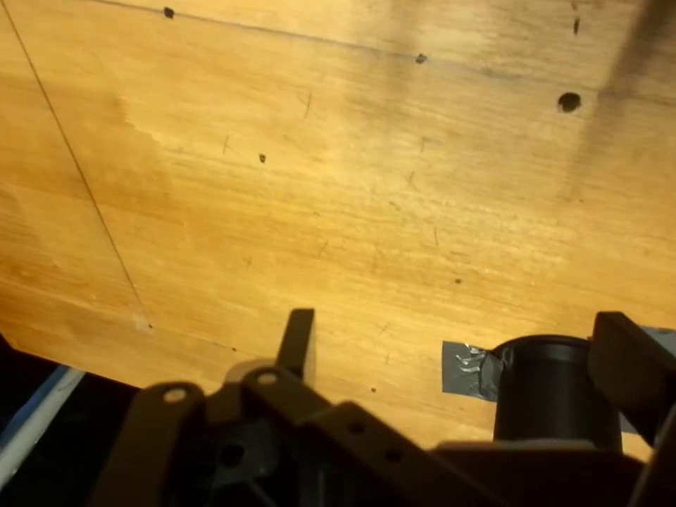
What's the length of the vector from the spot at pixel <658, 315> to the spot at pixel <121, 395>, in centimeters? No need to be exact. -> Approx. 80 cm.
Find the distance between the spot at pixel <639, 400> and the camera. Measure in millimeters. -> Approx. 131 mm.
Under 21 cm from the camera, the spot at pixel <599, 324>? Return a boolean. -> True
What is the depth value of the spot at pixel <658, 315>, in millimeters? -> Approx. 298 mm.
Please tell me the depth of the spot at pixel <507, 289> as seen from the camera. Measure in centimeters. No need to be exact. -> Approx. 32 cm.
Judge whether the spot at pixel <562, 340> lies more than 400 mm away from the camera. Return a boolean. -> False
